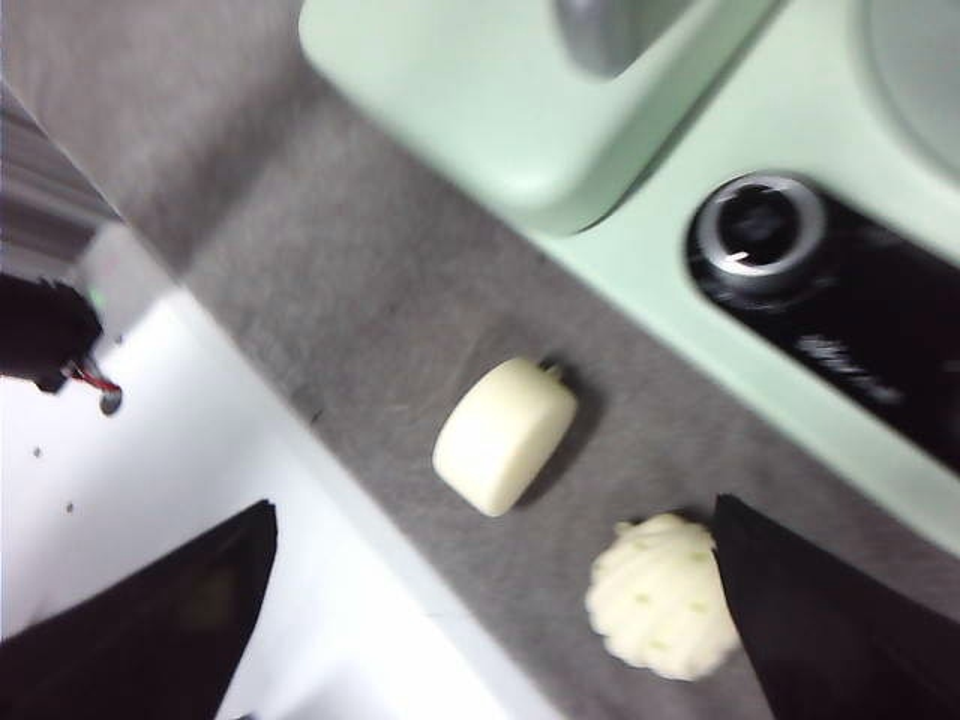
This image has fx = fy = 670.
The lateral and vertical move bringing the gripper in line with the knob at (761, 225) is 81mm to the right and 35mm up.
